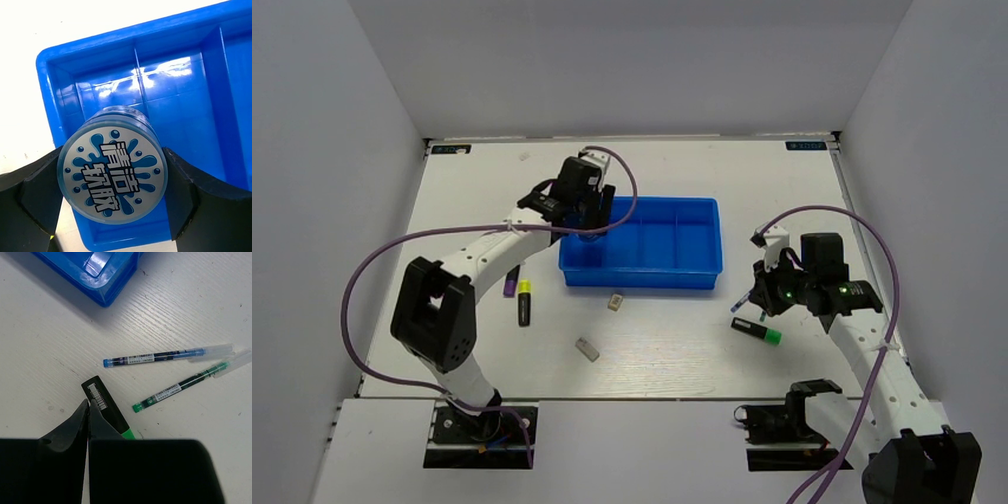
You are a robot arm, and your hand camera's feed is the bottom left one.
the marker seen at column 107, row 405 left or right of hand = Right
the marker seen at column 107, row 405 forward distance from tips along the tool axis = 5 cm
